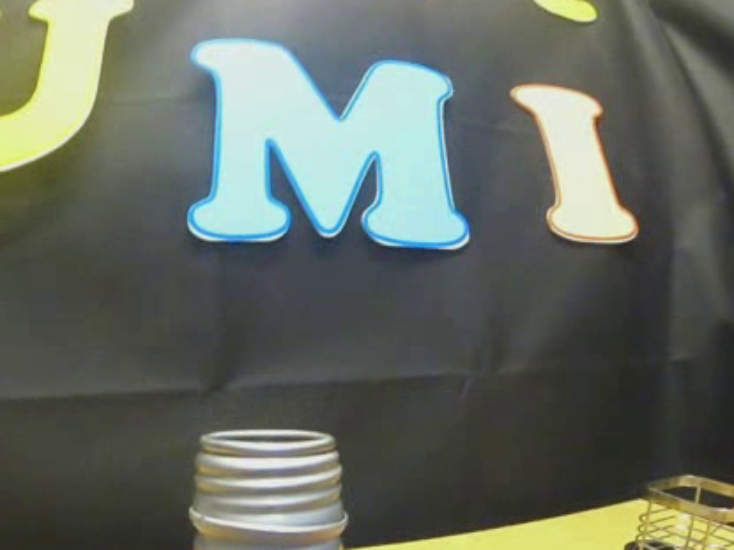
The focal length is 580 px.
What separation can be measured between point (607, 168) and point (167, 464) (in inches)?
29.37

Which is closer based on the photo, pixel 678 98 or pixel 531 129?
pixel 531 129

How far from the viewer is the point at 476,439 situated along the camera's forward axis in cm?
62.2

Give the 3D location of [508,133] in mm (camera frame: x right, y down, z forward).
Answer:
(188, -221, 739)

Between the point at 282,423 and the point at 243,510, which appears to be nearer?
the point at 243,510

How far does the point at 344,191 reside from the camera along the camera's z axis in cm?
61.5

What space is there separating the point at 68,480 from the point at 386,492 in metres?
0.33

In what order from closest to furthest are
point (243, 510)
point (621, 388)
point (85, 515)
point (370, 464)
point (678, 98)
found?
point (243, 510)
point (85, 515)
point (370, 464)
point (621, 388)
point (678, 98)

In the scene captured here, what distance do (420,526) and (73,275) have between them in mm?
470

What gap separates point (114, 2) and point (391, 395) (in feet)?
2.01

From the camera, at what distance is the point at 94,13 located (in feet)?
1.85

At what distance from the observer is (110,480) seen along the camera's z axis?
1.532ft

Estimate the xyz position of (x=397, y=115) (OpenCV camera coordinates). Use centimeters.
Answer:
(4.0, -21.9, 66.9)

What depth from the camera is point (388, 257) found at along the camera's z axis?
0.62 meters

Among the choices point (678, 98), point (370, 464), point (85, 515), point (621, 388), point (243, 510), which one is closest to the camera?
point (243, 510)

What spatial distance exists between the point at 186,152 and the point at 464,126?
341 millimetres

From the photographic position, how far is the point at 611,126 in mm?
842

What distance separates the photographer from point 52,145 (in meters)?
0.51

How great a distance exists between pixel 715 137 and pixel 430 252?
69.8cm

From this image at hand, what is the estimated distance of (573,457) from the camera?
2.229 feet

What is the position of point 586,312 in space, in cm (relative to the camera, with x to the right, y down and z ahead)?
(28.7, 4.2, 72.6)

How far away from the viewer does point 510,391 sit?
0.65 meters

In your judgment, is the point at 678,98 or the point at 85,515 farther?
the point at 678,98
